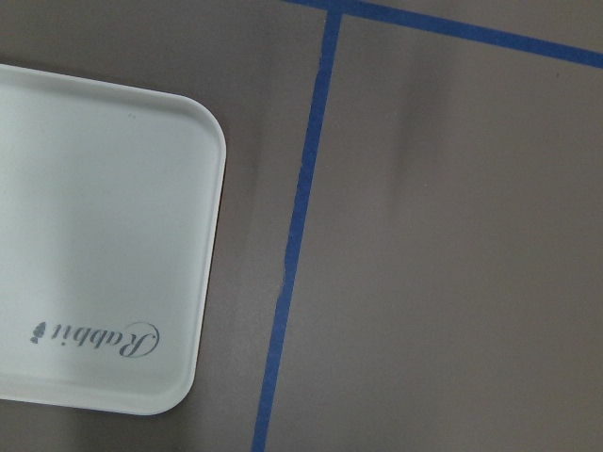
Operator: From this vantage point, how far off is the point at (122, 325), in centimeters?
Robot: Approximately 31.0 centimeters
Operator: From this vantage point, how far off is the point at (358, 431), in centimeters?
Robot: Approximately 33.8 centimeters
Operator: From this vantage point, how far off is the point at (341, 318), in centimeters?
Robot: Approximately 32.3 centimeters
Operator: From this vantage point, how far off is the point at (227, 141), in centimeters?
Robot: Approximately 29.8 centimeters
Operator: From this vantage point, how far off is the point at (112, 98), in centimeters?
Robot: Approximately 28.6 centimeters
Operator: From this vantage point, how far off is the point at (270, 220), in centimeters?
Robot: Approximately 30.9 centimeters
